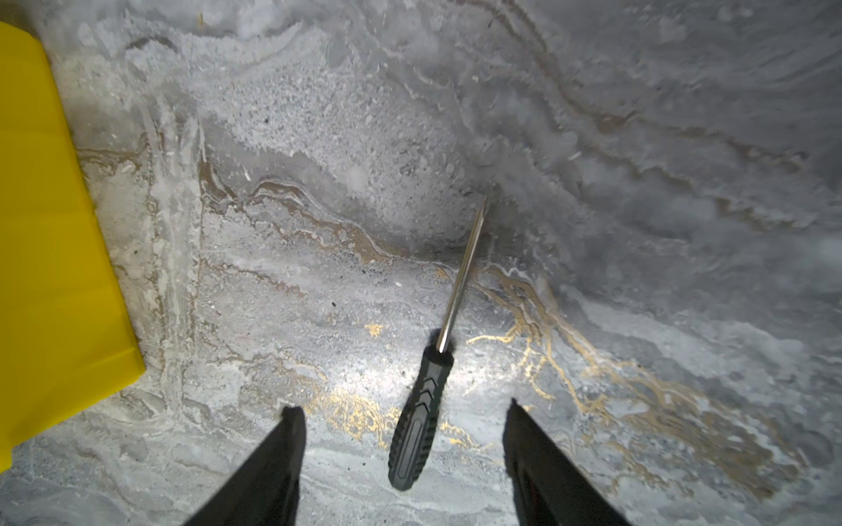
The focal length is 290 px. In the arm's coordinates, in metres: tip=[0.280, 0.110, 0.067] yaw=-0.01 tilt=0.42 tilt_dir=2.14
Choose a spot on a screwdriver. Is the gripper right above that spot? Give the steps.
Screwdriver: pixel (416, 424)
Where the gripper would land: (437, 359)
Gap right in the picture ≈ -0.010 m
Gap up in the picture ≈ -0.032 m
Picture right, in the arm's axes = (cos(yaw), sin(yaw)) = (cos(-0.01), sin(-0.01)) = (1.000, -0.010)
Picture up, in the arm's axes = (-sin(yaw), cos(yaw)) = (0.010, 1.000)
Move = gap right × picture right + gap up × picture up = -0.010 × (1.000, -0.010) + (-0.032) × (0.010, 1.000) = (-0.010, -0.032) m
Goal = tip + move = (0.280, 0.110) + (-0.010, -0.032) = (0.270, 0.078) m
Distance to move = √((-0.010)² + (-0.032)²) = 0.034 m
Lined up (within 0.02 m)? 0.034 ≥ 0.02, so no
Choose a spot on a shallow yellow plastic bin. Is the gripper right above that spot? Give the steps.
Shallow yellow plastic bin: pixel (71, 358)
Where the gripper would land: (437, 359)
Gap right in the picture ≈ -0.217 m
Gap up in the picture ≈ -0.015 m
Picture right, in the arm's axes = (cos(yaw), sin(yaw)) = (cos(-0.01), sin(-0.01)) = (1.000, -0.010)
Picture up, in the arm's axes = (-sin(yaw), cos(yaw)) = (0.010, 1.000)
Move = gap right × picture right + gap up × picture up = -0.217 × (1.000, -0.010) + (-0.015) × (0.010, 1.000) = (-0.217, -0.013) m
Goal = tip + move = (0.280, 0.110) + (-0.217, -0.013) = (0.063, 0.097) m
Distance to move = √((-0.217)² + (-0.013)²) = 0.217 m
Lined up (within 0.02 m)? 0.217 ≥ 0.02, so no
